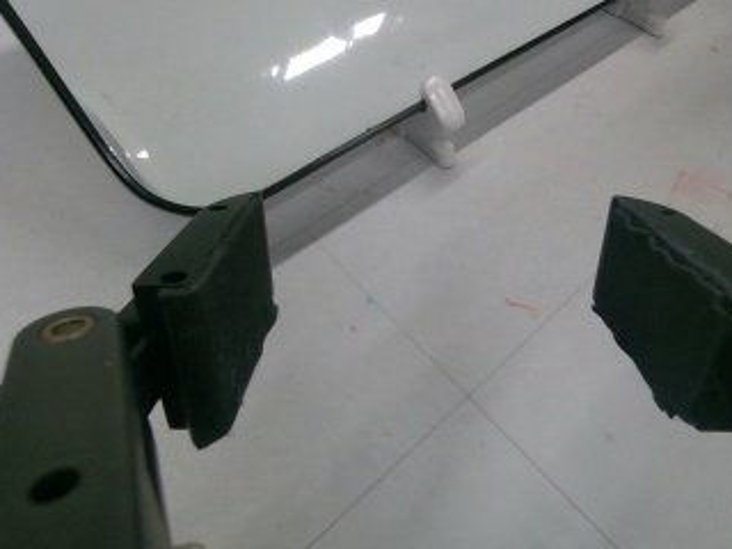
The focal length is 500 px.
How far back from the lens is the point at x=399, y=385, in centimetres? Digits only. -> 17.0
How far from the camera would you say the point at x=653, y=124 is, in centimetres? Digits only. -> 23.9
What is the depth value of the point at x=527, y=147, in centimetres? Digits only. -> 23.0
